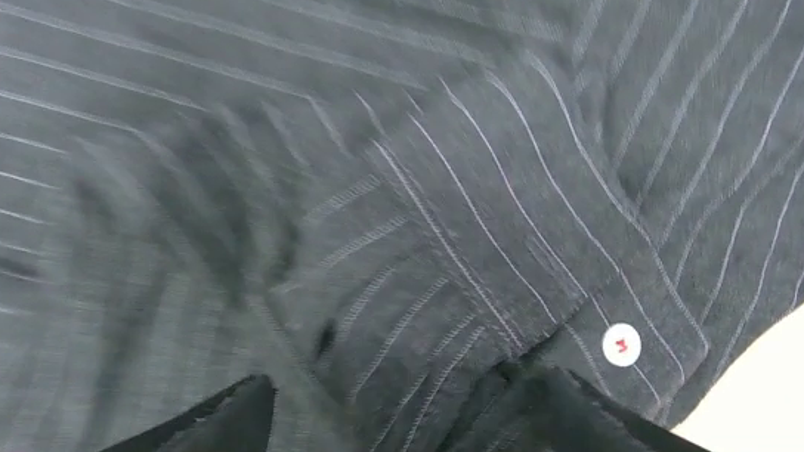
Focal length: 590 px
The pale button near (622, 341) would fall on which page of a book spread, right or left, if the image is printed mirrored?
Left
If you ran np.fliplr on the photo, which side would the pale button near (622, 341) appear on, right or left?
Left
